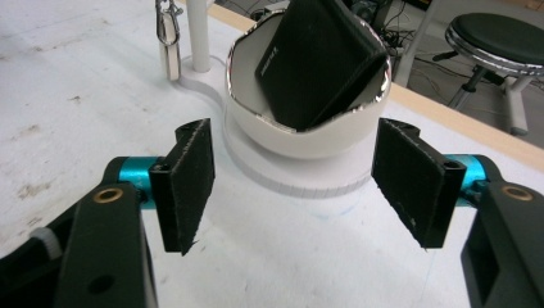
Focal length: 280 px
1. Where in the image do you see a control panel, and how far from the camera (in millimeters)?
This photo doesn't show any control panel.
